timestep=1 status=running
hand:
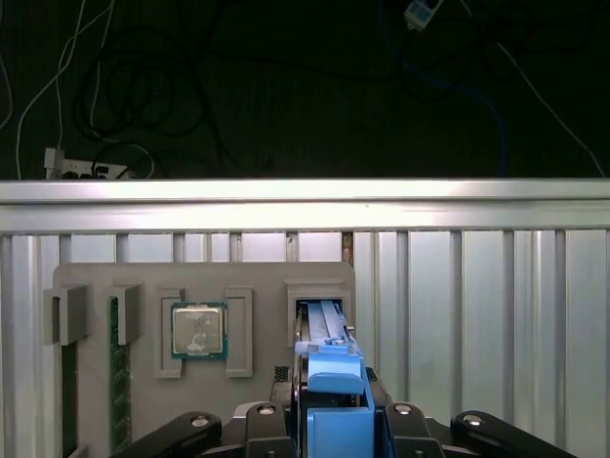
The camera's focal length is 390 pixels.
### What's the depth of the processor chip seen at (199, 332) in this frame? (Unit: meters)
Roughly 0.253 m.

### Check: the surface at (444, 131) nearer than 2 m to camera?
yes

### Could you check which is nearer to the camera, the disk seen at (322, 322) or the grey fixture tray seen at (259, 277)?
The closer one is the disk.

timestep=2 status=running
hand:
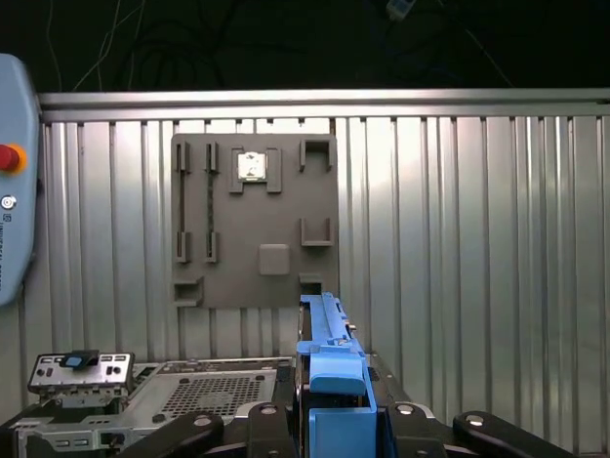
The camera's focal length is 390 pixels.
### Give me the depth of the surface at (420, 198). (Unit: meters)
0.500 m, roughly.

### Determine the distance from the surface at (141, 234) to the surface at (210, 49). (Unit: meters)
Straight line: 1.033 m.

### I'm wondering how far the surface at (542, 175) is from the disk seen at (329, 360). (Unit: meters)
About 0.504 m, straight-line.

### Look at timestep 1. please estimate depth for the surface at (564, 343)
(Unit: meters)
About 0.283 m.

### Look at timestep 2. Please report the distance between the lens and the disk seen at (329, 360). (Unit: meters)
Estimated at 0.123 m.

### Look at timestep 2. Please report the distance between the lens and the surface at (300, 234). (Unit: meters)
Estimated at 0.485 m.

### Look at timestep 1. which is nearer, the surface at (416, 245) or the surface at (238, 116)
The nearer one is the surface at (416, 245).

